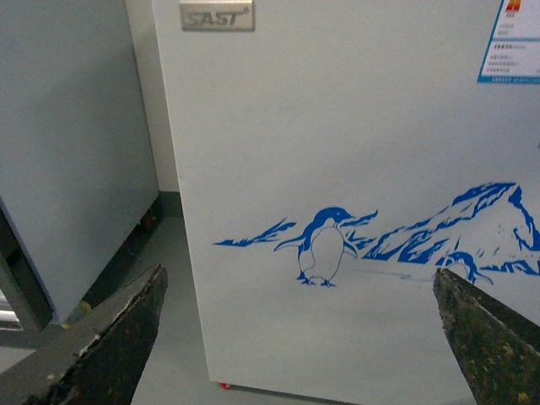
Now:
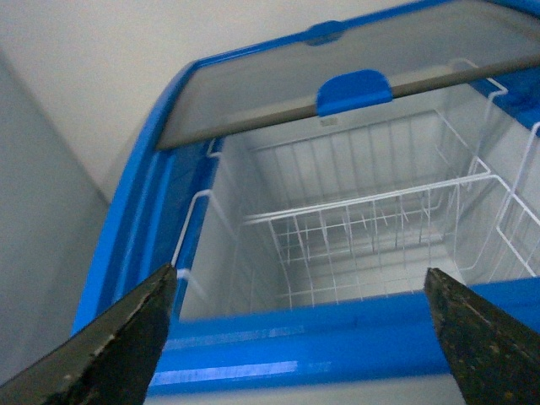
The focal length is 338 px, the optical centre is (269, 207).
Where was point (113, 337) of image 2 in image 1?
on the gripper
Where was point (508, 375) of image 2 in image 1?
on the gripper
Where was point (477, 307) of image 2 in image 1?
on the gripper
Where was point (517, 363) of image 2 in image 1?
on the gripper
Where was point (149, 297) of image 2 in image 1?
on the gripper
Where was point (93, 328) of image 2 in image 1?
on the gripper
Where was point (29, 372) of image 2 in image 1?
on the gripper
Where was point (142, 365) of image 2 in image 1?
on the gripper
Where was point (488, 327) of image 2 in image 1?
on the gripper
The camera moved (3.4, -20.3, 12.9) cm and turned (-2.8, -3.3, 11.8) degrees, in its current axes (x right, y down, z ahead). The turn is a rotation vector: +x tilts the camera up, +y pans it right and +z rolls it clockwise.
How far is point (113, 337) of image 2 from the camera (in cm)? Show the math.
Same point in image 1: it moves with the camera, so can't triangulate
Depth ≈ 6.8 cm
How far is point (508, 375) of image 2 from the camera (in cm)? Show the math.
Same point in image 1: it moves with the camera, so can't triangulate
Depth ≈ 7.0 cm
